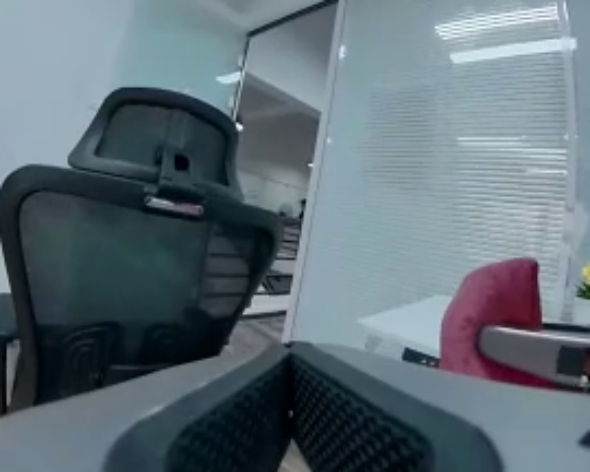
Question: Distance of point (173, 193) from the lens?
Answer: 47.9 centimetres

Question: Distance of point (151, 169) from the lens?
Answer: 52.5 centimetres

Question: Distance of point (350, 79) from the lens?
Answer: 155.4 centimetres

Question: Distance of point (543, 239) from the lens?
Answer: 98.2 centimetres

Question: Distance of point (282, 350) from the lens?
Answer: 11.2 centimetres

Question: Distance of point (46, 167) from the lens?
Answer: 40.5 centimetres

